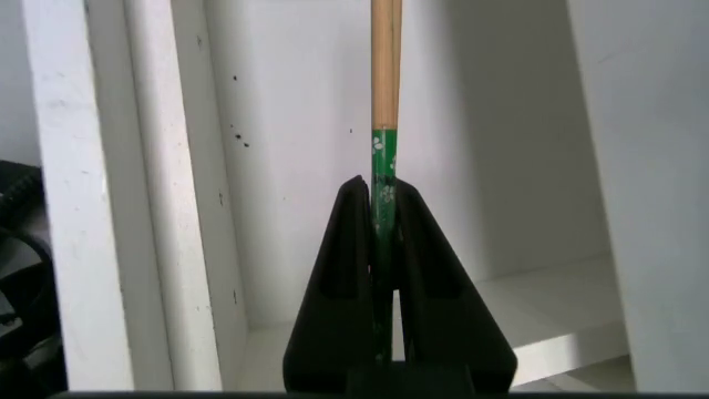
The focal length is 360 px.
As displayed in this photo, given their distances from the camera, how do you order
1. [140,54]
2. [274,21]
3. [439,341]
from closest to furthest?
[439,341], [140,54], [274,21]

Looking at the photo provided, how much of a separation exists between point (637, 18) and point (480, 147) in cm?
16.8

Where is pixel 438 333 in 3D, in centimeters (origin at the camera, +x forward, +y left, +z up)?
(7.2, -1.7, -2.7)

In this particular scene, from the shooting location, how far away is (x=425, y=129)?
0.272 metres

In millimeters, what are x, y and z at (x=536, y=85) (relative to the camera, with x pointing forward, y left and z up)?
(286, -147, 91)

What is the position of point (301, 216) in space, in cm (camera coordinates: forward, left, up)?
(26.8, 3.7, -1.2)

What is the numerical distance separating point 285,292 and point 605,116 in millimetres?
225

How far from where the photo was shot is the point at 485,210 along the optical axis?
277mm

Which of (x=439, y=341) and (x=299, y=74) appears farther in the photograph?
(x=299, y=74)

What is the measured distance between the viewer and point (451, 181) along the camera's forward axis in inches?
10.79

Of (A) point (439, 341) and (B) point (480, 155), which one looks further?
(B) point (480, 155)

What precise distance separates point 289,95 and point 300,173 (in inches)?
2.24

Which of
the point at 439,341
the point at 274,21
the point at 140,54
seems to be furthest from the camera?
the point at 274,21

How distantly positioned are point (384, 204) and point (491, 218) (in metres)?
0.197

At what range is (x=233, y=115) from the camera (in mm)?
265

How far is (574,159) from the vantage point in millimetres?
291

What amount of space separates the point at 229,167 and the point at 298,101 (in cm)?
7.1

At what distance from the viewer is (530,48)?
285mm

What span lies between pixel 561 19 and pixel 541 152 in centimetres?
11.0

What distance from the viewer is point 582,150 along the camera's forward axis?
0.293 metres

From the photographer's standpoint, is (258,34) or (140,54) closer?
(140,54)

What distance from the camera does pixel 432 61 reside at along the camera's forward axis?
273mm

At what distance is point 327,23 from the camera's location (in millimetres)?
259
